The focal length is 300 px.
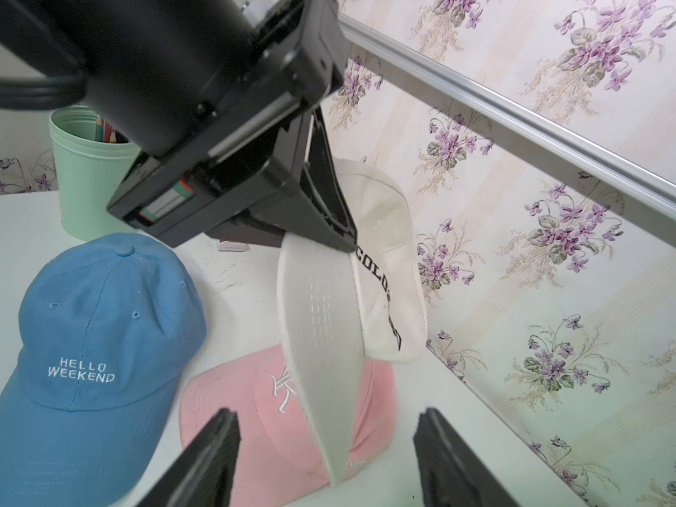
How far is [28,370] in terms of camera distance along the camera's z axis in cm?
26.1

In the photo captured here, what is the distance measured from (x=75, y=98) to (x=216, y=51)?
38 millimetres

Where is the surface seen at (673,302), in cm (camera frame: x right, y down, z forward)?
(44.0, 6.0, 42.5)

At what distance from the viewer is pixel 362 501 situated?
0.354 metres

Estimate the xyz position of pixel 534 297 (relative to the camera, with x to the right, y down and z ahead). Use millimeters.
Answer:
(319, 67, 515)

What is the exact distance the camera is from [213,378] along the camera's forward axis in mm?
361

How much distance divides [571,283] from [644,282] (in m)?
0.077

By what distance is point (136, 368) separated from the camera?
28.5 cm

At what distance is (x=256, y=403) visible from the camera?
335 millimetres

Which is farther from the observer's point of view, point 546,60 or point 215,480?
point 546,60

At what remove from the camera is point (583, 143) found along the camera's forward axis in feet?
1.335

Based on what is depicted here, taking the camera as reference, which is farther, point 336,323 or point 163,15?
point 336,323

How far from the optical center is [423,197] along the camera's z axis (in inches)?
23.17

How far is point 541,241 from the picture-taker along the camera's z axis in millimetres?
495

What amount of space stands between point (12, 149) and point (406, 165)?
0.670 m

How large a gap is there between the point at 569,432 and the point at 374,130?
0.597m

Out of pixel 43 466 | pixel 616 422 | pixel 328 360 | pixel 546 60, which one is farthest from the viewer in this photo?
pixel 616 422

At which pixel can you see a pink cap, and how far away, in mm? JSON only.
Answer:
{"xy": [285, 404], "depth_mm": 323}
